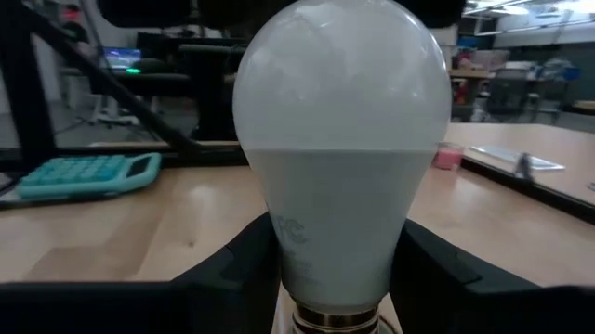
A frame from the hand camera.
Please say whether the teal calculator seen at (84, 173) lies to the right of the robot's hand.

No.

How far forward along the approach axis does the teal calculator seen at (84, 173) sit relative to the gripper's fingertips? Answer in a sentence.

Projected onto the approach axis, the distance from the fingertips to the teal calculator seen at (84, 173) comes to 0.262 metres.

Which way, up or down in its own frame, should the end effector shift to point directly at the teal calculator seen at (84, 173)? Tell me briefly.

Go down.

